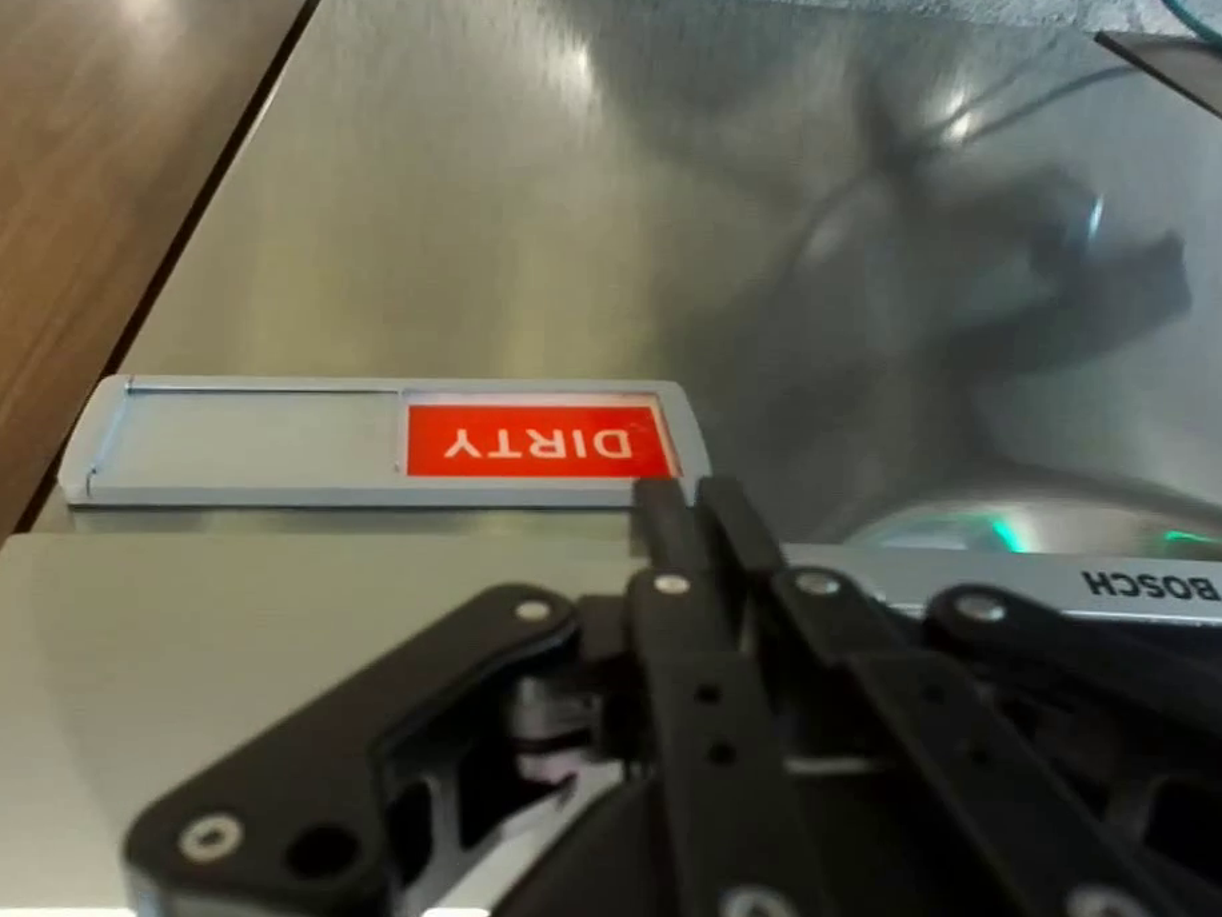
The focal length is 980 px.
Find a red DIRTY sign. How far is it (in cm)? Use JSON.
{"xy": [486, 439], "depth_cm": 28.5}
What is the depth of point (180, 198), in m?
0.43
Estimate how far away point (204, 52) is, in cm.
57.9
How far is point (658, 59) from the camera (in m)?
0.64
